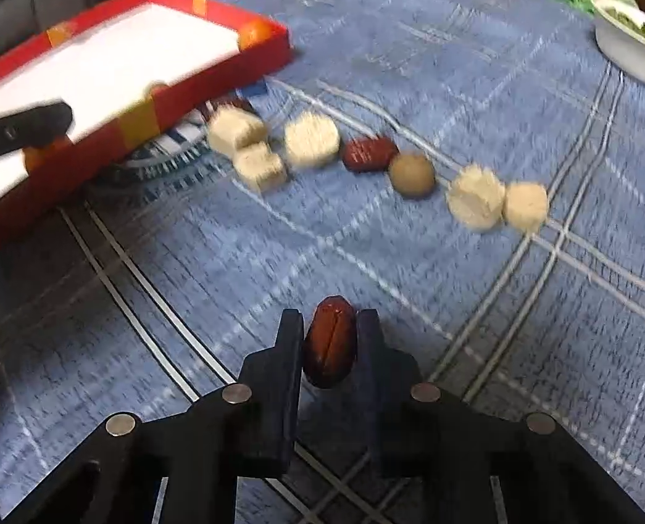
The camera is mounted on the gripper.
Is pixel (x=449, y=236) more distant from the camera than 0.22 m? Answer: No.
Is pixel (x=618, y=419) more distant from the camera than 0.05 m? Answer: Yes.
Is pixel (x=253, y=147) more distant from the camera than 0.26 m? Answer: No.
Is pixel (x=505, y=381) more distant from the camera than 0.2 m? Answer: No.
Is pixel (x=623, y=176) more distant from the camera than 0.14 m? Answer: Yes.
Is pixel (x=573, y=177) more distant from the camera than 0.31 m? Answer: No.
